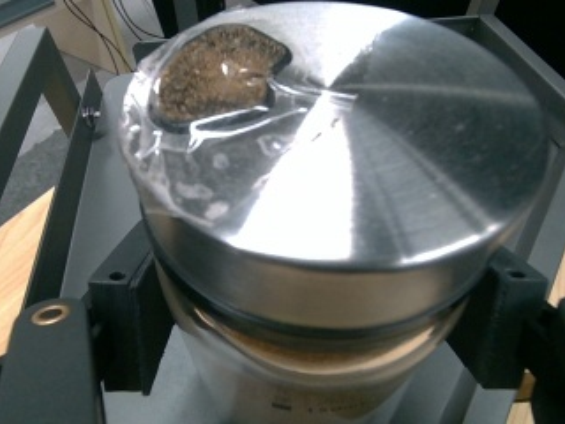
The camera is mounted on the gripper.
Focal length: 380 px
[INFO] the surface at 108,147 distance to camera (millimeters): 231
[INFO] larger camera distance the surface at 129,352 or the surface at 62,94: surface at 62,94
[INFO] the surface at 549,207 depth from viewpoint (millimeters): 196
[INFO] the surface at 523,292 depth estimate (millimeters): 72
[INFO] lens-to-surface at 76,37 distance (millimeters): 1428
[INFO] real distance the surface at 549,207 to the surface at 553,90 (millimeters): 97
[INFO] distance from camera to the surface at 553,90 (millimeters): 248
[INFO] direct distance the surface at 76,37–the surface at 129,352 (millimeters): 1709
